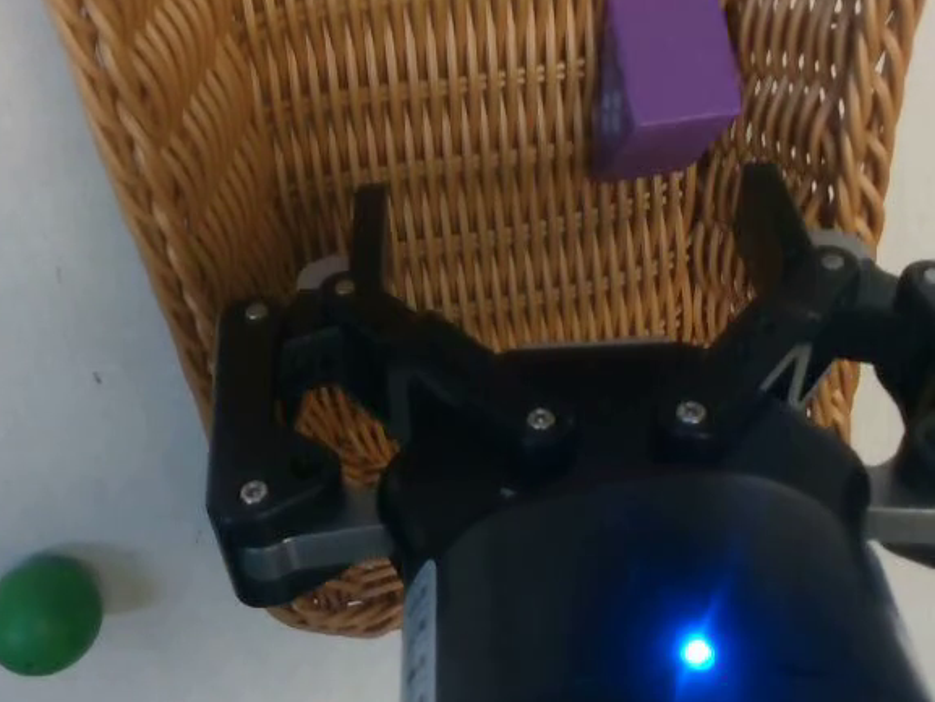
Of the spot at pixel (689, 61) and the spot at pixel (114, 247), the spot at pixel (689, 61) is higher.
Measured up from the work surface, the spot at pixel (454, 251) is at 1.6 cm.
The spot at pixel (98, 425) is 0.0 cm above the work surface.
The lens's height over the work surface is 27.6 cm.
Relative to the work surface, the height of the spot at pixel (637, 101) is 3.8 cm.
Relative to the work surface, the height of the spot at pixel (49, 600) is 2.6 cm.
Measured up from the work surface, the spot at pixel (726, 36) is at 2.6 cm.
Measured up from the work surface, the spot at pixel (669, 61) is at 3.0 cm.
